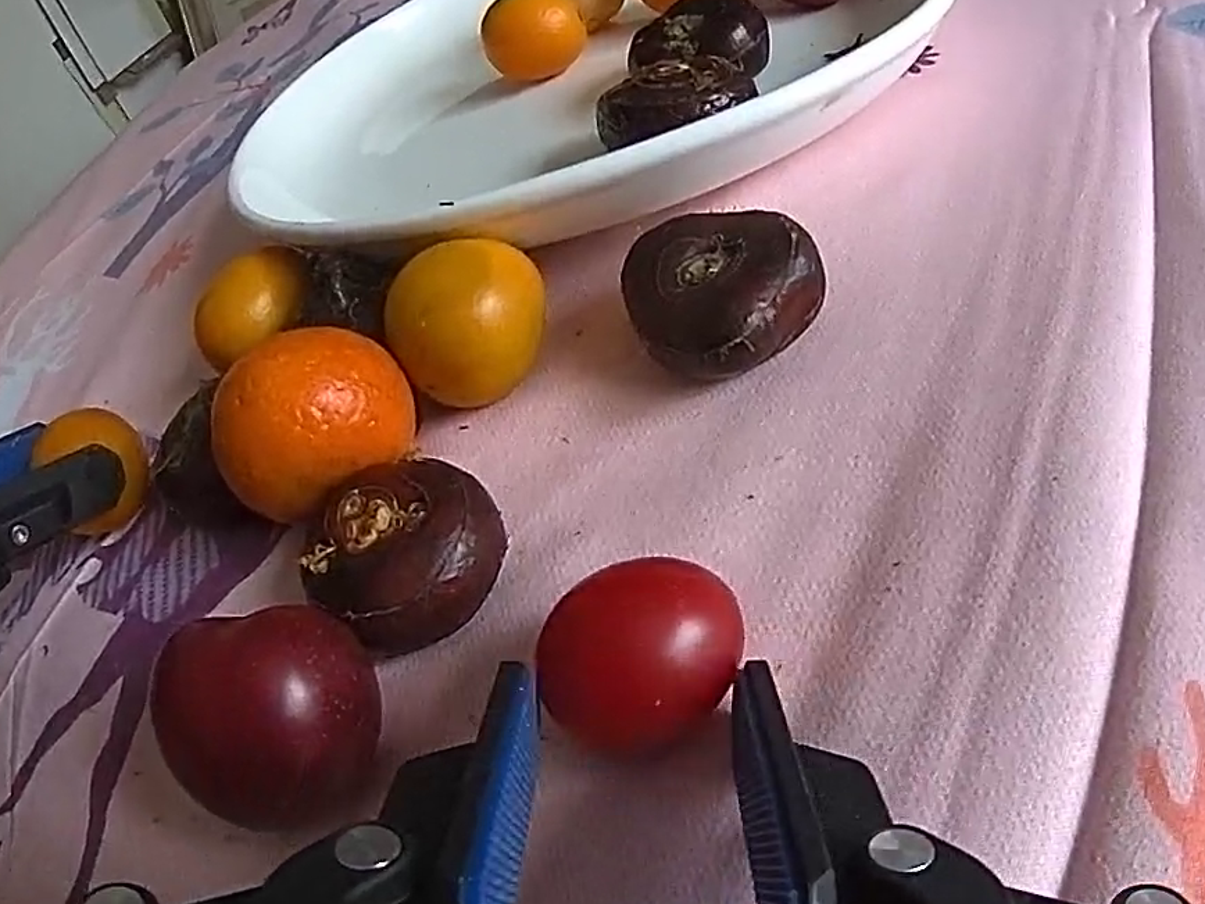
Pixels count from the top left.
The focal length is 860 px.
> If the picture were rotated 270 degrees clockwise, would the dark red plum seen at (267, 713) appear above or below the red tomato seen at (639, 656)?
below
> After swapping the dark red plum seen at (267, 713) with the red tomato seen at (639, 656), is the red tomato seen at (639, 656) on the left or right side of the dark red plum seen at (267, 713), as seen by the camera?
left
